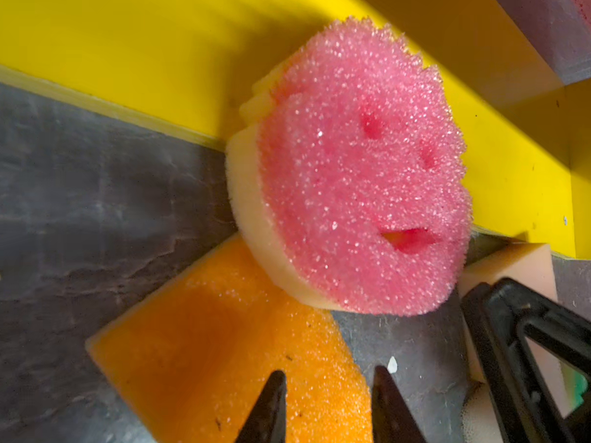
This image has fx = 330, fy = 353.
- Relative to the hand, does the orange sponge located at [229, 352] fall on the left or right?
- It's left for the orange sponge located at [229, 352].
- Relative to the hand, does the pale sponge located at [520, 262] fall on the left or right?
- It's right for the pale sponge located at [520, 262].
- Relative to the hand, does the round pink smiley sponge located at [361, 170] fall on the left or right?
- It's right for the round pink smiley sponge located at [361, 170].
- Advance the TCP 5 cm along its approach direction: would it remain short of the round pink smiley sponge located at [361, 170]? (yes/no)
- no
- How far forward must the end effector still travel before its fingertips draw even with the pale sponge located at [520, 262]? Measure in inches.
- I'd say 5.1 in.
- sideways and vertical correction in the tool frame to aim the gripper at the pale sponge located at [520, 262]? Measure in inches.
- The alignment correction needed for the pale sponge located at [520, 262] in the tool frame is 5.5 in to the right and 2.3 in down.
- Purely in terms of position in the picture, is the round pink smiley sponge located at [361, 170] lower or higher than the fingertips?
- The round pink smiley sponge located at [361, 170] is higher in the picture.
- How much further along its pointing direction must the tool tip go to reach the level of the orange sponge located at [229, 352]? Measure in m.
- About 0.015 m.
